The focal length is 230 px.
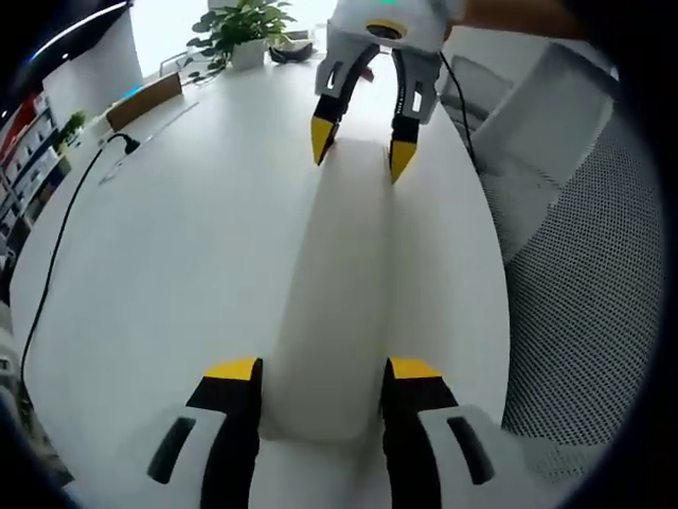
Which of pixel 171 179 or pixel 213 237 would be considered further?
pixel 171 179

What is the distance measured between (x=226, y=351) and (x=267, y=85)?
558 millimetres

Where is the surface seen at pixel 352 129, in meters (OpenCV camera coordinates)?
(0.029, -0.168, 0.263)

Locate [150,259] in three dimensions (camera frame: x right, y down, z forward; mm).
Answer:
(-162, 2, 154)

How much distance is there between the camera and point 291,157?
8.80 inches

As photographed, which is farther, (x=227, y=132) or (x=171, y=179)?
(x=227, y=132)

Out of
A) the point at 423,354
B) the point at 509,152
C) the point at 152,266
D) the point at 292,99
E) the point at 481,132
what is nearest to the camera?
the point at 423,354

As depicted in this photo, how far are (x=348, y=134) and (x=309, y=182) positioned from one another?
111 millimetres

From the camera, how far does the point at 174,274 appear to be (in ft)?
0.48

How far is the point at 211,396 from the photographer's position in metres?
0.07

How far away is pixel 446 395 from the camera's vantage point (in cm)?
6.8

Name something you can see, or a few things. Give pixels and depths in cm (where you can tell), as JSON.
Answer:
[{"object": "grey mesh chair", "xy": [571, 275]}, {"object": "black cable", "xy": [61, 233]}, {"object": "brown box", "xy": [143, 98]}, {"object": "potted plant", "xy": [237, 27]}, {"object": "white table", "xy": [180, 244], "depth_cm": 16.3}]

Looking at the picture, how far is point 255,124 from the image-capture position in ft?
0.90

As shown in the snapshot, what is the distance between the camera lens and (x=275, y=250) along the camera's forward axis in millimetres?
161

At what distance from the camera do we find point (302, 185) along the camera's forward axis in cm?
19.9

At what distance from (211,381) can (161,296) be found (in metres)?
0.10

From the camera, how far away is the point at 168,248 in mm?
160

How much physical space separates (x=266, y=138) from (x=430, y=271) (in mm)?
244
